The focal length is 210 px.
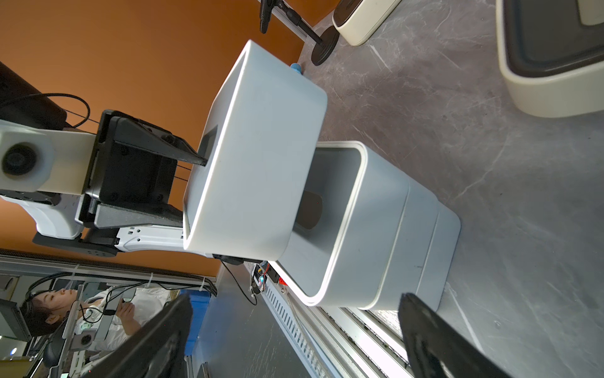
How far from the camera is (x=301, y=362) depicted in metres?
0.373

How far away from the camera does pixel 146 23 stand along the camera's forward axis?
642mm

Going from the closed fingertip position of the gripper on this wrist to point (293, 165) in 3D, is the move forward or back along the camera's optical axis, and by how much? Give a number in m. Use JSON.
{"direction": "forward", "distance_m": 0.040}

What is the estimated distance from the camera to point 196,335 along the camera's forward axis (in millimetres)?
792

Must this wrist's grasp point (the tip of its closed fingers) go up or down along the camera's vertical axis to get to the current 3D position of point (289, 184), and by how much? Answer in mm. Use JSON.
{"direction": "up", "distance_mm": 51}

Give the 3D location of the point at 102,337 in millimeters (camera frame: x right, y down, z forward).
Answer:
(-617, 456, 676)

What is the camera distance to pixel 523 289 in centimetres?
19.5

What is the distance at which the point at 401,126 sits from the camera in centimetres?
35.7

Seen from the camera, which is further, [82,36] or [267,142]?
[82,36]

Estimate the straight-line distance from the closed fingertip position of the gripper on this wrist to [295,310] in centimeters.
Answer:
37.5

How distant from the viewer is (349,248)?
15.5cm

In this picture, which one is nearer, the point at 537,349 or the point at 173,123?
the point at 537,349

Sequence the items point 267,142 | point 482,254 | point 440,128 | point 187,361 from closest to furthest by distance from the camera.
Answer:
1. point 267,142
2. point 482,254
3. point 440,128
4. point 187,361

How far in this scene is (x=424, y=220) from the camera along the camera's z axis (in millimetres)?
202

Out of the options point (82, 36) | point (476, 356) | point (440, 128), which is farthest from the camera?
point (82, 36)

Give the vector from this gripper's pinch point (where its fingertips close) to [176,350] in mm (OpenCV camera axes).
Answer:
(-46, 8, -14)

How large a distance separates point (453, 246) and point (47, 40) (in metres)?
0.972

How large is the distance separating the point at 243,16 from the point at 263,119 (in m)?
0.864

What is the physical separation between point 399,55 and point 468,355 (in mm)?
471

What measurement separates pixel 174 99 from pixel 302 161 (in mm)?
738

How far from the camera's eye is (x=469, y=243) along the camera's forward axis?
0.777ft

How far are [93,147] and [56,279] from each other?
2.224 ft

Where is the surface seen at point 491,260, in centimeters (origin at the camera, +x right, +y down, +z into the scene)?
(20.3, 7.3, 21.8)

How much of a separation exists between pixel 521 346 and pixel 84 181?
411mm

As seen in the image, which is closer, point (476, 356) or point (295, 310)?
point (476, 356)

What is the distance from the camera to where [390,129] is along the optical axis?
37.3 cm

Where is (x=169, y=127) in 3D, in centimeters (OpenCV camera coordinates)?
(-42.0, -17.7, 70.5)
